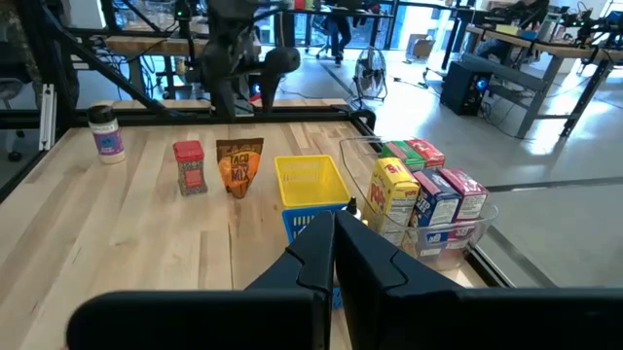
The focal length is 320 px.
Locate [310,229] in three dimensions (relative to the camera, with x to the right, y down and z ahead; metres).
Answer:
(0.000, 0.015, 0.088)

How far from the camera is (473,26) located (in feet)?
10.90

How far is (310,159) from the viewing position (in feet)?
2.04

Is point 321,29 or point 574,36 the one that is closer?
point 574,36

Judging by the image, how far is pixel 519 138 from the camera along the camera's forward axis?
2.96 metres

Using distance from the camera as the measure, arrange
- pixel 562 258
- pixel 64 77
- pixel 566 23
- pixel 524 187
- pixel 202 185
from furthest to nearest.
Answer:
pixel 566 23, pixel 524 187, pixel 562 258, pixel 64 77, pixel 202 185

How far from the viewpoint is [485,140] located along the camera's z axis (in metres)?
2.88

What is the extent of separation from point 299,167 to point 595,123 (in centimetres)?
428.1

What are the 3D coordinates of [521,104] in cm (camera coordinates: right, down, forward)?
(197.3, -66.2, 293.8)

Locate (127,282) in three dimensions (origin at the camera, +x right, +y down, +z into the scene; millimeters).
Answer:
(-240, 141, 415)

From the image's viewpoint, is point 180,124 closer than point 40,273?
No

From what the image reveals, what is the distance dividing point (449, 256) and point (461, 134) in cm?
280.5

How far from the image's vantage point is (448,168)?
1.584 ft

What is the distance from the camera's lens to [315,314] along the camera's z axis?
0.04m

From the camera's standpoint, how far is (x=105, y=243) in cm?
46.7

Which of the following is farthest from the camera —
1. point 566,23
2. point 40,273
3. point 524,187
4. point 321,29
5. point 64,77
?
point 321,29

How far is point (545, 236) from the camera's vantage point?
6.074 ft

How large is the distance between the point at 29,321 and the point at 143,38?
154.6 centimetres

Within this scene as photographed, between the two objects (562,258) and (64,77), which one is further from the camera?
(562,258)

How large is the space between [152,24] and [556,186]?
287.7cm

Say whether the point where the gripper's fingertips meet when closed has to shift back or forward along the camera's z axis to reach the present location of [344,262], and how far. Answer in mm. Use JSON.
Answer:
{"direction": "back", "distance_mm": 20}

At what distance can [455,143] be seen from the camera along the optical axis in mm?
2770

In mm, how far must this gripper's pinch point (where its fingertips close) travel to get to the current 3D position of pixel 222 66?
403

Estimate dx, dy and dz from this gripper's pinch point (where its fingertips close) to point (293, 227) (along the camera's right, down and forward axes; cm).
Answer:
(-3.5, 5.8, 35.9)

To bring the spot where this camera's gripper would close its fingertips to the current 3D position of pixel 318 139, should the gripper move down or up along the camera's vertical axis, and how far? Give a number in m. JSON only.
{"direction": "up", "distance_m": 0.110}

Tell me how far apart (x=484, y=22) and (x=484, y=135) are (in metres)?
1.37

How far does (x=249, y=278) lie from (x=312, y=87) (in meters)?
3.19
